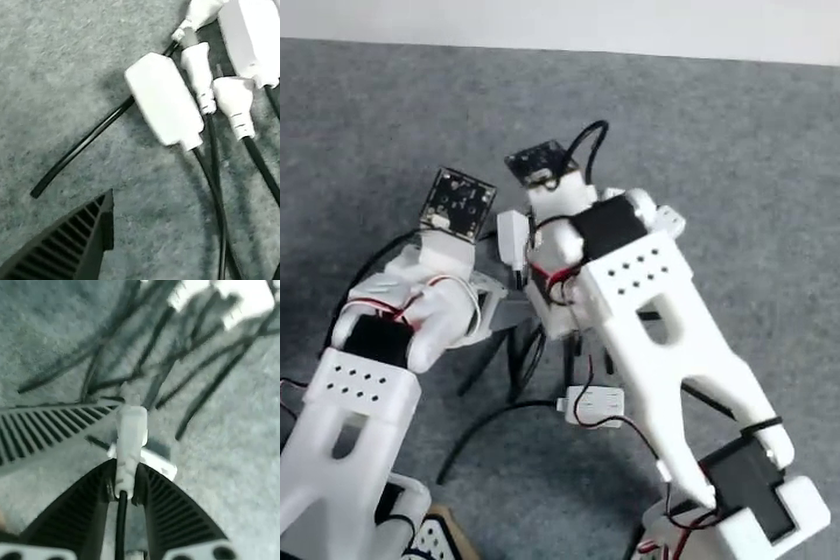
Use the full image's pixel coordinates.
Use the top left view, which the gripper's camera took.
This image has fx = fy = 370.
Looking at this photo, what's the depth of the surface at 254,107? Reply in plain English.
The surface at 254,107 lies at roughly 8.7 in from the camera.
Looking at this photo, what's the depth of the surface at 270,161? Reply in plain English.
The surface at 270,161 lies at roughly 8.2 in from the camera.
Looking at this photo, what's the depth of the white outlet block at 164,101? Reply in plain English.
The white outlet block at 164,101 lies at roughly 8.0 in from the camera.
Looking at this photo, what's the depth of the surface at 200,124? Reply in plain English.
The surface at 200,124 lies at roughly 8.3 in from the camera.
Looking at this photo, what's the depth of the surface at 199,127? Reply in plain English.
The surface at 199,127 lies at roughly 8.3 in from the camera.
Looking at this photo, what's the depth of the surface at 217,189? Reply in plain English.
The surface at 217,189 lies at roughly 8.1 in from the camera.
